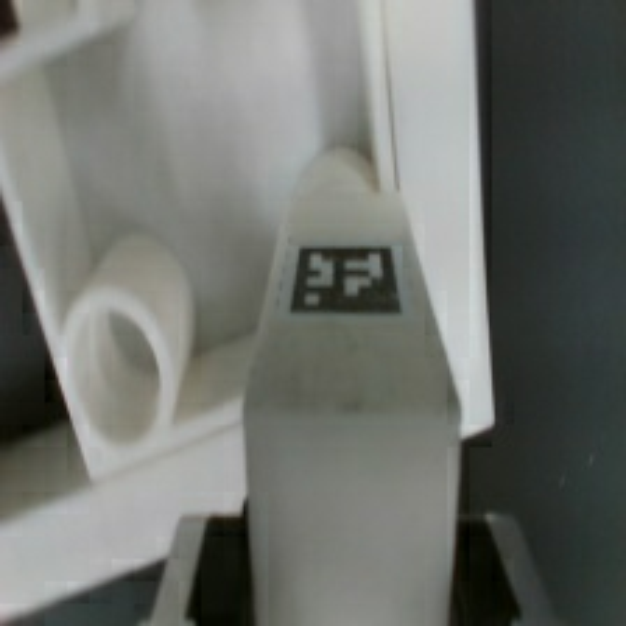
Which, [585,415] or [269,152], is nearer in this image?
[269,152]

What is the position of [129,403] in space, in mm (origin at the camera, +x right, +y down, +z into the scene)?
(-62, 18, 146)

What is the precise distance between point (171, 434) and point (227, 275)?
0.035 m

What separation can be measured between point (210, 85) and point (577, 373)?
143 millimetres

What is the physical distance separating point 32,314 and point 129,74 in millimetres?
64

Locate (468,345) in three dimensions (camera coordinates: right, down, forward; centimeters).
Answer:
(4.4, 0.6, 12.9)

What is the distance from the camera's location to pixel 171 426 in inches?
5.53

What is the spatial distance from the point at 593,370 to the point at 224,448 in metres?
0.135

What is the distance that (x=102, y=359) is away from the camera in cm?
14.3

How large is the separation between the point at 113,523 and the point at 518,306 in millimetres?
144

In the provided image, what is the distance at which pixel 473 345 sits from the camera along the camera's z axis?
129mm

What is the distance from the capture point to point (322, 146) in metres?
0.142

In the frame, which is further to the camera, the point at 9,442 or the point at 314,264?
the point at 9,442

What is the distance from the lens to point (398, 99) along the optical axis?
113 millimetres

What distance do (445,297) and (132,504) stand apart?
0.340 feet

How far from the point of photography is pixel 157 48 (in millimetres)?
135

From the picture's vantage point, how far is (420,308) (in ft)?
0.243

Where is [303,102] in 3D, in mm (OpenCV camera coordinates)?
(-4, -37, 139)

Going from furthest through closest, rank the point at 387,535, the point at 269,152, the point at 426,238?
the point at 269,152 → the point at 426,238 → the point at 387,535

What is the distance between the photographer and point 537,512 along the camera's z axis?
0.181 meters

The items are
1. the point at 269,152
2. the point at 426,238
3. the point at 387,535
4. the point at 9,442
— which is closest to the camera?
the point at 387,535

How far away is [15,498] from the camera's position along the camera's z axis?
0.493 ft
